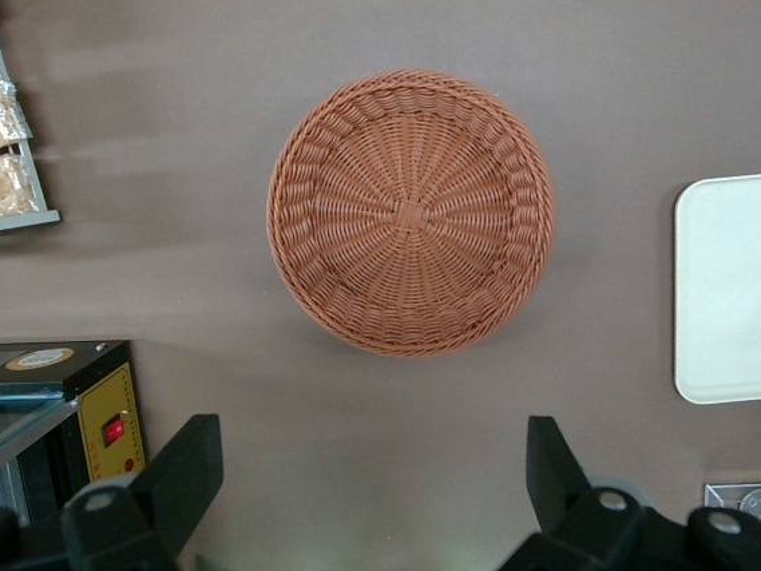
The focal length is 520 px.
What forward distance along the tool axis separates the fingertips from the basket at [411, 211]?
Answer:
16.4 in in the pointing direction.
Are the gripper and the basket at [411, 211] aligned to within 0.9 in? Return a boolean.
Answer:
false
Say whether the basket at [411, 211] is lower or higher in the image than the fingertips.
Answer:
The basket at [411, 211] is higher in the image.
